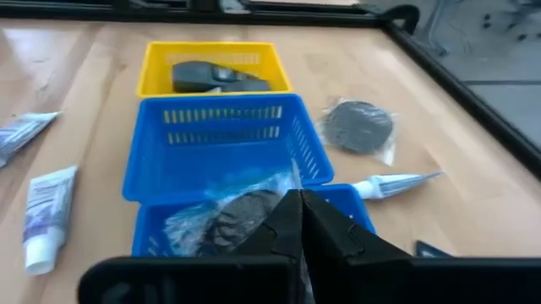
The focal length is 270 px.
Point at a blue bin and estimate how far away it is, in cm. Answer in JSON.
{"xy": [205, 138], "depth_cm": 28.5}
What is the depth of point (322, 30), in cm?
53.5
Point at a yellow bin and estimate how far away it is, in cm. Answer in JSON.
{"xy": [250, 57], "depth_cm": 34.9}
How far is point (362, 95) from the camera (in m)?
0.395
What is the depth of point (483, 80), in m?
2.267
